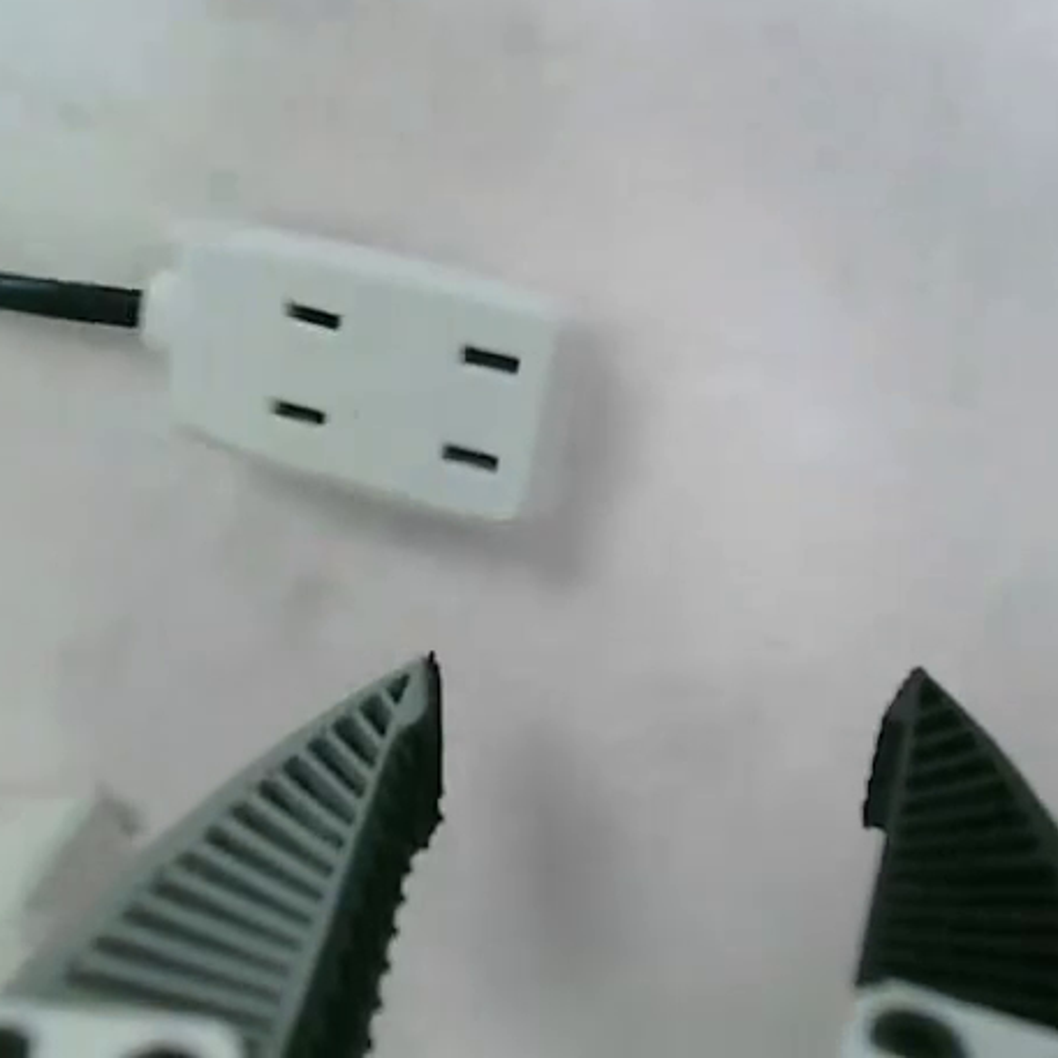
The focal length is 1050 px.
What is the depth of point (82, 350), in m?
0.13
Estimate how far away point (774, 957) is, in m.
0.16
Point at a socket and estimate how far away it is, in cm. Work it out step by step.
Pixel: (369, 373)
Edges: (143, 321), (545, 412)
Apparent span = sqrt((545 - 143)^2 + (412 - 321)^2) = 412 px
True span ≈ 5.0 cm
Distance from the camera = focal length * true span / apparent span = 1050 * 5.0 / 412 = 12.7 cm
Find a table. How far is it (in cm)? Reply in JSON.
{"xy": [966, 225], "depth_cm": 11.8}
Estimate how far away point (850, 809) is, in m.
0.15
